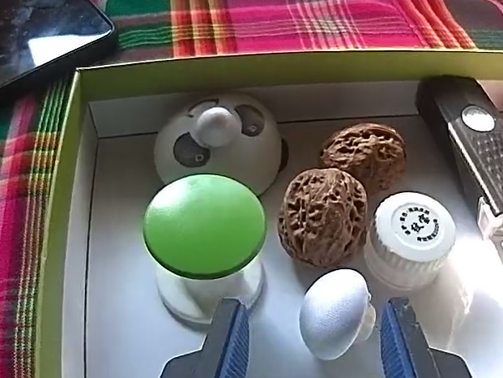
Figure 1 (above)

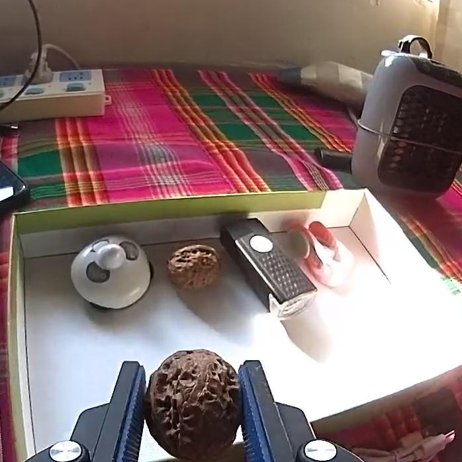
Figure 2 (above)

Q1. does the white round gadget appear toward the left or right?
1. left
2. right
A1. 1

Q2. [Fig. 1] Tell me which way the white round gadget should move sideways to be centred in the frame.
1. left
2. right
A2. 1

